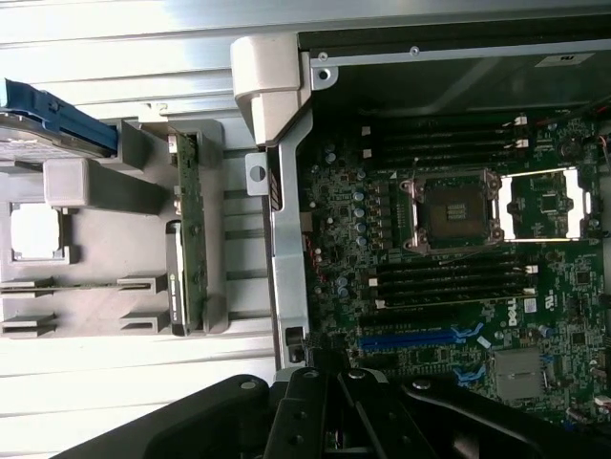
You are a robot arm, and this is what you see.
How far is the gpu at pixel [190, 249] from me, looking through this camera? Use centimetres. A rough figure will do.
30 centimetres
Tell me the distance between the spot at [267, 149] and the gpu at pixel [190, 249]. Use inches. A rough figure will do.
5 inches
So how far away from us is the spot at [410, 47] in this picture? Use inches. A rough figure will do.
8 inches
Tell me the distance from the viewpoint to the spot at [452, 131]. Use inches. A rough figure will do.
14 inches
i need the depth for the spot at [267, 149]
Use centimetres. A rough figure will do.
22 centimetres
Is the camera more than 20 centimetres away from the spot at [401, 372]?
yes
